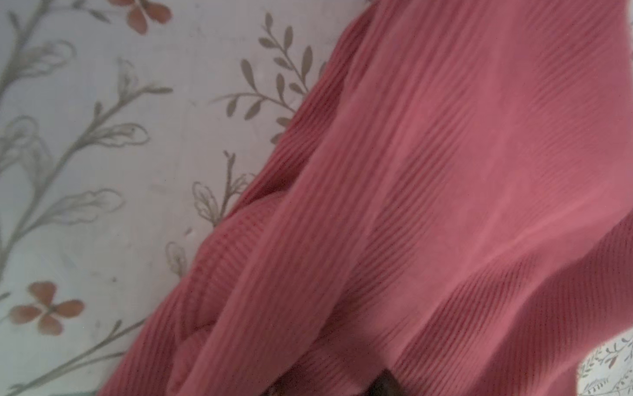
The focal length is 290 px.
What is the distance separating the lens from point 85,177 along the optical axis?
7.5cm

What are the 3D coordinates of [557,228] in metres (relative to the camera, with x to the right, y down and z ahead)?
(0.087, 0.010, 0.102)

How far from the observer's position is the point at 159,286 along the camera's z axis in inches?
3.32

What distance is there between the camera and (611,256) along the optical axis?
0.115 meters

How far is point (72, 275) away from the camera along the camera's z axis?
77 millimetres

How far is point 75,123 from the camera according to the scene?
73 millimetres

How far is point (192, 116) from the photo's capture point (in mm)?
81

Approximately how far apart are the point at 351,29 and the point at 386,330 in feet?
0.280

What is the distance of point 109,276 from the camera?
0.080 metres

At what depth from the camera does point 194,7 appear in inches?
3.07

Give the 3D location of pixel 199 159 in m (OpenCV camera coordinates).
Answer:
(-0.032, -0.010, 0.083)

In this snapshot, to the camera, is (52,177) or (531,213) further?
(531,213)

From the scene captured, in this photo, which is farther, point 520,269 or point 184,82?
point 520,269

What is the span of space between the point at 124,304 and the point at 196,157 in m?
0.043

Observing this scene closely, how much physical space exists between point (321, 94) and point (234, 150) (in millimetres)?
30

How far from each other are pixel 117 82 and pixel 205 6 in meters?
0.028

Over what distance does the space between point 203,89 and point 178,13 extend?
0.017m

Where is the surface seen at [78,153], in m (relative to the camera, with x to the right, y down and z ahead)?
(-0.057, -0.010, 0.074)

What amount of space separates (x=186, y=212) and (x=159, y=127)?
2.2 cm

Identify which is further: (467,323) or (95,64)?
(467,323)

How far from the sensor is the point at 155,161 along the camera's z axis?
0.080 meters
